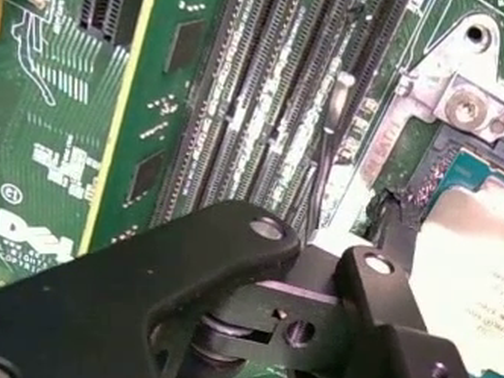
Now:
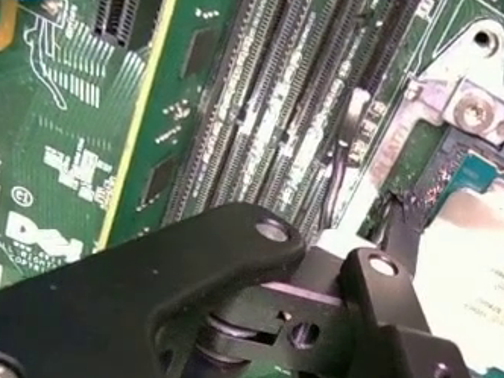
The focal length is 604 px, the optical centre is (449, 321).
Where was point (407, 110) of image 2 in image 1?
[399, 106]
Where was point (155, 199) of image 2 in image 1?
[142, 196]
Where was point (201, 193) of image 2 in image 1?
[190, 191]
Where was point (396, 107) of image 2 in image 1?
[388, 103]
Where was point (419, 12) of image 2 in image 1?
[410, 7]
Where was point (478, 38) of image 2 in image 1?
[471, 33]
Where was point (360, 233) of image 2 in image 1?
[355, 231]
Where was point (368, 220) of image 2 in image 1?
[362, 218]
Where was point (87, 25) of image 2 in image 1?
[74, 19]
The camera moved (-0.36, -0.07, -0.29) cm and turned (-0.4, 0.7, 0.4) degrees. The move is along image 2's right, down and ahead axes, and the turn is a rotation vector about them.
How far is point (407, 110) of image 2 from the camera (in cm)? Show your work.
In image 1: (399, 106)
Lens distortion: small
Without the rotation = (399, 106) rotated by (0.4, -0.7, -0.4) degrees = (390, 101)
Shift in x = 390 - 407 = -17 px
Pixels from centre = 390 - 449 = -59 px
Depth = (focal length * move right - pixels from centre * move ahead) / shift = (604 * (-0.36) - (-59) * (-0.29)) / (-17) = (-217.44 - 17.11) / (-17) = -234.55 / (-17) = 13.8 cm
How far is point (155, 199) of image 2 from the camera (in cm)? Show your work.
In image 1: (142, 196)
Lens distortion: small
Without the rotation = (142, 196) rotated by (0.4, -0.7, -0.4) degrees = (131, 193)
Shift in x = 131 - 155 = -24 px
Pixels from centre = 131 - 449 = -318 px
Depth = (focal length * move right - pixels from centre * move ahead) / shift = (604 * (-0.36) - (-318) * (-0.29)) / (-24) = (-217.44 - 92.22) / (-24) = -309.66 / (-24) = 12.9 cm
